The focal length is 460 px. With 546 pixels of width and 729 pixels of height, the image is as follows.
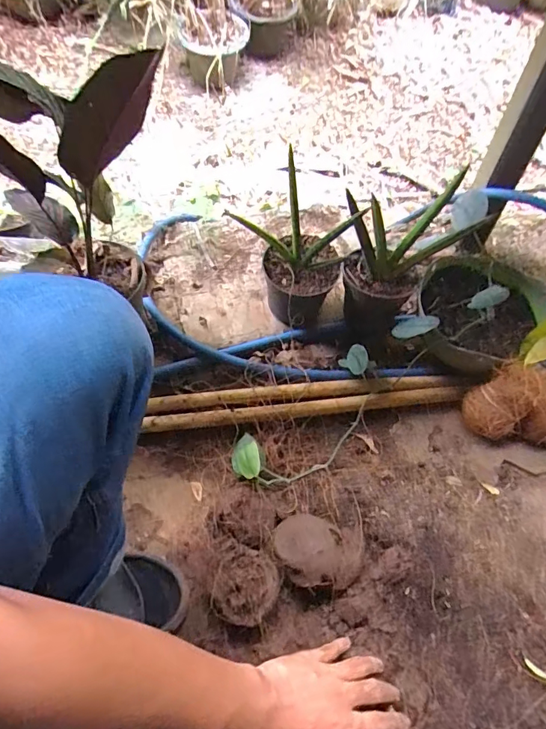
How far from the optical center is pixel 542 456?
2.264 feet

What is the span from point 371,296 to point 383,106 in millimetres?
1432

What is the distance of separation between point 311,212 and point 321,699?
0.853 m

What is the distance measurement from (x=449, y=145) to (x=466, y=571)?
5.370ft

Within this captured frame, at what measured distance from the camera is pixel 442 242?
691 mm

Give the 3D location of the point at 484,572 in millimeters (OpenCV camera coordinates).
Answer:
(241, 237, 519)

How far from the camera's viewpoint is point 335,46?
1.948 m

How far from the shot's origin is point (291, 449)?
0.658 meters

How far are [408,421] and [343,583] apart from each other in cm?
28.8

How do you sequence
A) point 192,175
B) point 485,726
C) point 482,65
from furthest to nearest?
point 482,65 > point 192,175 > point 485,726

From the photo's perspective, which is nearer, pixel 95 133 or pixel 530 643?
pixel 530 643

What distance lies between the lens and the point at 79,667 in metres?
0.237

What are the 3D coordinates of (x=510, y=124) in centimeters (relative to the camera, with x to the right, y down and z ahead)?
(38.2, -38.5, 73.7)

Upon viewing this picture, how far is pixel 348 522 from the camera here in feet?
1.860

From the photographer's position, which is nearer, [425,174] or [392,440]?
[392,440]

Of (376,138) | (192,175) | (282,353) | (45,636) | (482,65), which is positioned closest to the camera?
(45,636)

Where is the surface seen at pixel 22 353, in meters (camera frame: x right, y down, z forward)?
(-0.133, -0.006, 0.243)

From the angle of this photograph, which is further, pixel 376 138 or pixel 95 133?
pixel 376 138

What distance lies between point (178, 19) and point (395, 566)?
6.065ft

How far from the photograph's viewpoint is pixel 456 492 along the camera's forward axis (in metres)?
0.625

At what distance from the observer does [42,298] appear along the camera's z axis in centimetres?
25.2

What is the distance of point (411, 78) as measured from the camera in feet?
6.133

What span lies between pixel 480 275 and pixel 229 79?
1.538 metres
